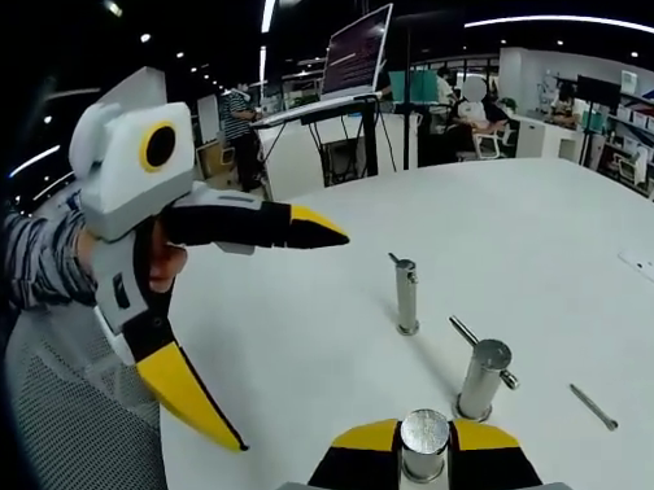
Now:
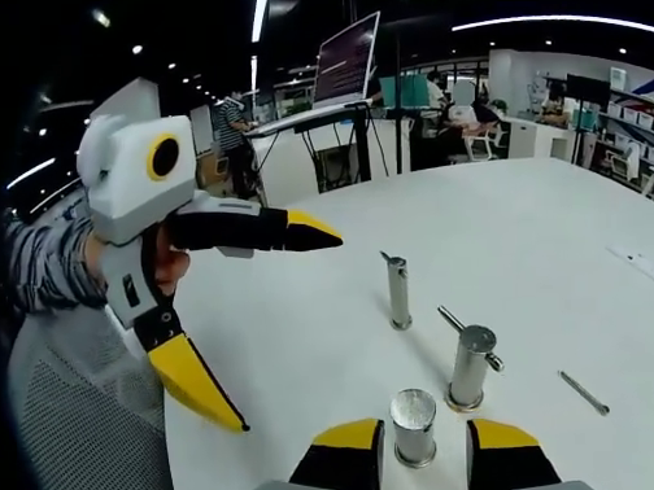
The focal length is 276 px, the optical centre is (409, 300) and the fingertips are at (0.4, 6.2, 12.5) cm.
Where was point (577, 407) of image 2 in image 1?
[586, 422]
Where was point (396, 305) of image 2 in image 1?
[403, 310]
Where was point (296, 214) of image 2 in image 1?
[300, 209]
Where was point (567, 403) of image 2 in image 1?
[576, 418]
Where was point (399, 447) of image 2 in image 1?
[407, 466]
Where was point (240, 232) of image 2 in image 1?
[240, 227]
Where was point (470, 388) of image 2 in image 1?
[479, 401]
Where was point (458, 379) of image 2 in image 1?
[468, 392]
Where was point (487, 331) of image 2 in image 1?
[502, 345]
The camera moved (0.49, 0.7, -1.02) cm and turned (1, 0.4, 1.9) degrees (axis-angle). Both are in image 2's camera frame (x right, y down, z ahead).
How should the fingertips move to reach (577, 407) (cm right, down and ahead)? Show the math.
Match in image 1: (586, 422)
Lens distortion: too large to triangulate
Depth by eye ≈ 16.2 cm
Right of the camera ≈ 12.2 cm
Down from the camera ≈ 7.8 cm
Offset = (right, down, depth) - fingertips = (12.2, 7.8, 16.2) - (0.4, 6.2, 12.5) = (11.8, 1.6, 3.7) cm
If I closed now, would that point be between the fingertips? no
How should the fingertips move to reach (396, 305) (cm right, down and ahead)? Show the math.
Match in image 1: (403, 310)
Lens distortion: small
Corrected for the turn = (403, 310) rotated by (-1, -0.4, -1.9) degrees = (401, 315)
Parallax in y = 315 - 305 = 10 px
Pixels from centre = 315 - 300 = 15 px
Depth = (focal length · move down - pixels from centre · move ahead) / parallax = (276 · 0.7 - 15 · (-1.02)) / 10 = (193.2 - (-15.3)) / 10 = 208.5 / 10 = 20.9 cm
Right of the camera = (x - centre x) · depth / focal length = (396 - 409) · 20.9 / 276 = -1.0 cm
Down from the camera = (y - centre y) · depth / focal length = (305 - 300) · 20.9 / 276 = 0.4 cm
Offset = (right, down, depth) - fingertips = (-1.0, 0.4, 20.9) - (0.4, 6.2, 12.5) = (-1.4, -5.8, 8.4) cm
If I closed now, would that point be between the fingertips? no
